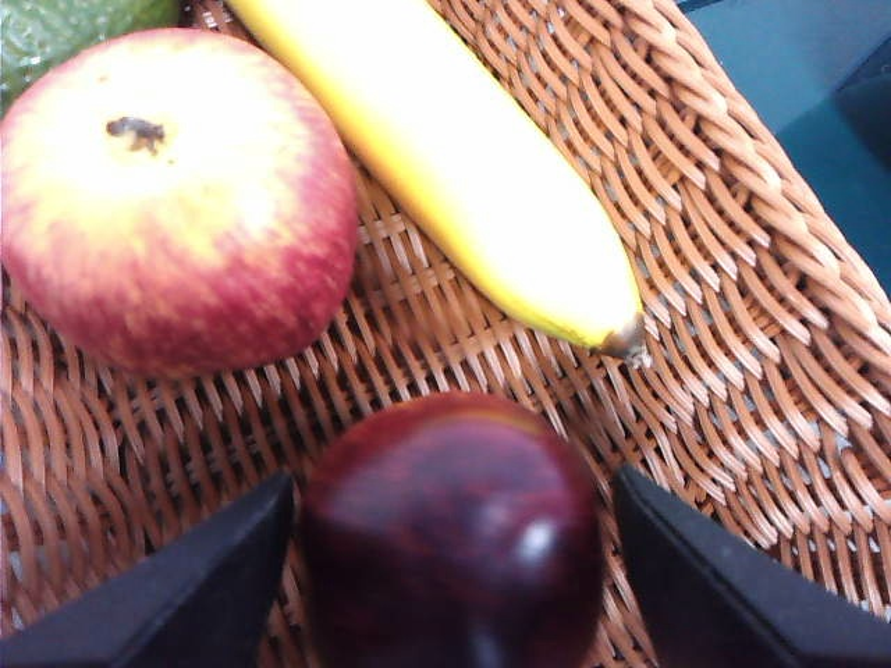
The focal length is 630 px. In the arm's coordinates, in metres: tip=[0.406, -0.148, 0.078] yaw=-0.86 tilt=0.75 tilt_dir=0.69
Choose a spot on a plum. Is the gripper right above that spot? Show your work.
Plum: pixel (453, 535)
Spot straight below the gripper: (461, 486)
Error right in the image ~ -0.002 m
Error up in the image ~ -0.011 m
Image right, in the arm's axes = (cos(yaw), sin(yaw)) = (cos(-0.86), sin(-0.86)) = (0.652, -0.758)
Image up, in the arm's axes = (-sin(yaw), cos(yaw)) = (0.758, 0.652)
Move = error right * image right + error up * image up = -0.002 * (0.652, -0.758) + (-0.011) * (0.758, 0.652) = (-0.010, -0.006) m
Goal = tip + move = (0.406, -0.148) + (-0.010, -0.006) = (0.396, -0.154) m
Length of the move = sqrt((-0.010)**2 + (-0.006)**2) = 0.012 m
Lined up (within 0.02 m)? 0.012 < 0.02, so yes
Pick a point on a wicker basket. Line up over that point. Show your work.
Wicker basket: pixel (752, 336)
Spot straight below the gripper: (461, 486)
Error right in the image ~ 0.065 m
Error up in the image ~ 0.033 m
Image right, in the arm's axes = (cos(yaw), sin(yaw)) = (cos(-0.86), sin(-0.86)) = (0.652, -0.758)
Image up, in the arm's axes = (-sin(yaw), cos(yaw)) = (0.758, 0.652)
Move = error right * image right + error up * image up = 0.065 * (0.652, -0.758) + 0.033 * (0.758, 0.652) = (0.067, -0.028) m
Goal = tip + move = (0.406, -0.148) + (0.067, -0.028) = (0.473, -0.176) m
Length of the move = sqrt(0.067**2 + (-0.028)**2) = 0.073 m
Lined up before the move (within 0.02 m)? 0.073 >= 0.02, so no
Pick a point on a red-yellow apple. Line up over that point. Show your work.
Red-yellow apple: pixel (174, 195)
Spot straight below the gripper: (461, 486)
Error right in the image ~ -0.049 m
Error up in the image ~ 0.045 m
Image right, in the arm's axes = (cos(yaw), sin(yaw)) = (cos(-0.86), sin(-0.86)) = (0.652, -0.758)
Image up, in the arm's axes = (-sin(yaw), cos(yaw)) = (0.758, 0.652)
Move = error right * image right + error up * image up = -0.049 * (0.652, -0.758) + 0.045 * (0.758, 0.652) = (0.002, 0.066) m
Goal = tip + move = (0.406, -0.148) + (0.002, 0.066) = (0.408, -0.082) m
Length of the move = sqrt(0.002**2 + 0.066**2) = 0.066 m
Lined up before the move (within 0.02 m)? 0.066 >= 0.02, so no
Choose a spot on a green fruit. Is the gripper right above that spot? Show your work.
Green fruit: pixel (70, 28)
Spot straight below the gripper: (461, 486)
Error right in the image ~ -0.087 m
Error up in the image ~ 0.098 m
Image right, in the arm's axes = (cos(yaw), sin(yaw)) = (cos(-0.86), sin(-0.86)) = (0.652, -0.758)
Image up, in the arm's axes = (-sin(yaw), cos(yaw)) = (0.758, 0.652)
Move = error right * image right + error up * image up = -0.087 * (0.652, -0.758) + 0.098 * (0.758, 0.652) = (0.018, 0.130) m
Goal = tip + move = (0.406, -0.148) + (0.018, 0.130) = (0.424, -0.018) m
Length of the move = sqrt(0.018**2 + 0.130**2) = 0.131 m
Lined up (within 0.02 m)? 0.131 >= 0.02, so no
